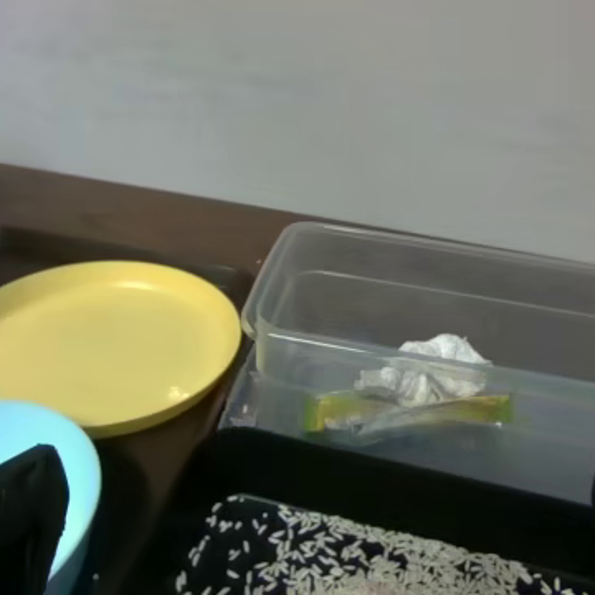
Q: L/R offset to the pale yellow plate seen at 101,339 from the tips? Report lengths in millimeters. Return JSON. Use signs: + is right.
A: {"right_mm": -155}
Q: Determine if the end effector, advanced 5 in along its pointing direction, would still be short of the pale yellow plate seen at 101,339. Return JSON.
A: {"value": true}
